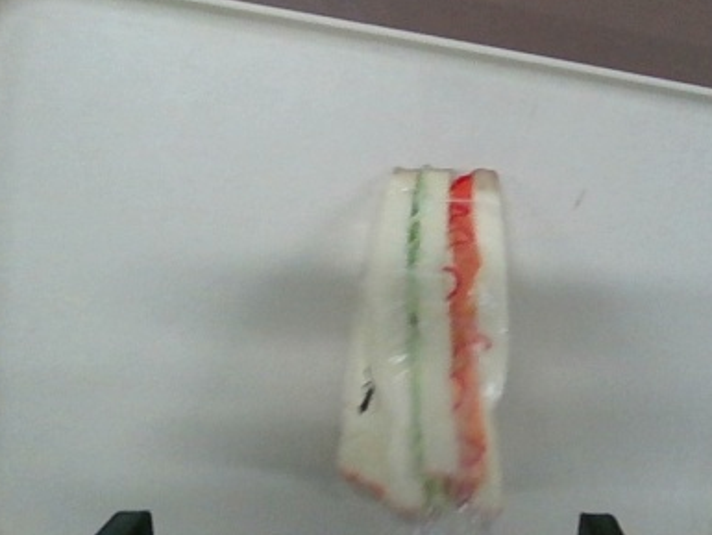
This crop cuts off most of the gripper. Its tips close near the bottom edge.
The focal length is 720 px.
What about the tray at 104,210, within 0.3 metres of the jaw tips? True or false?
true

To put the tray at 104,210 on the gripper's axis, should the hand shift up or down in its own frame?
up

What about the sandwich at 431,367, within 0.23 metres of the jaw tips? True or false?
true

